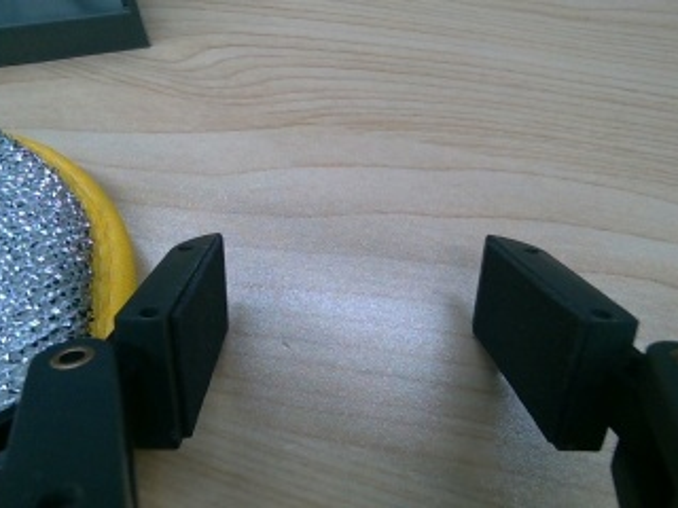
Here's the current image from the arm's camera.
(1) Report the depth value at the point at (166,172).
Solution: Approx. 0.127 m.
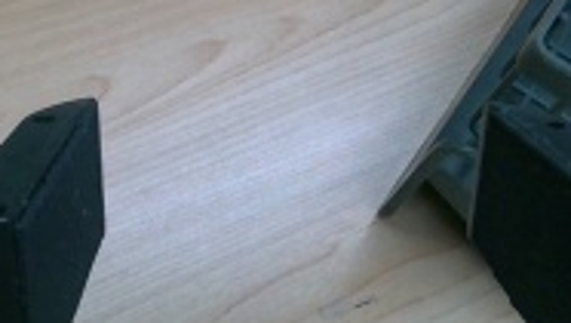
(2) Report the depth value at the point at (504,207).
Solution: Approx. 0.093 m.
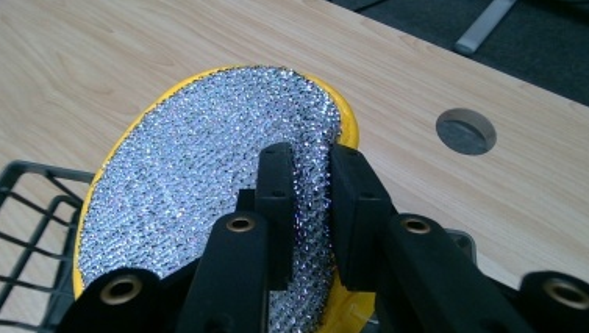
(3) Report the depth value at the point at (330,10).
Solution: Approx. 0.383 m.
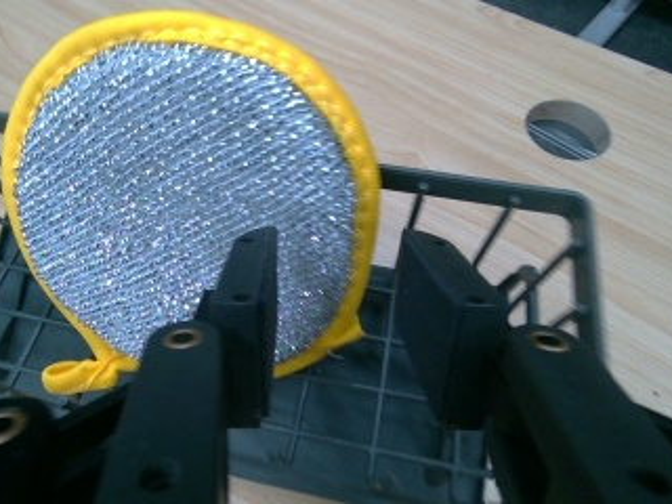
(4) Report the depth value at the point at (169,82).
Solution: Approx. 0.114 m.
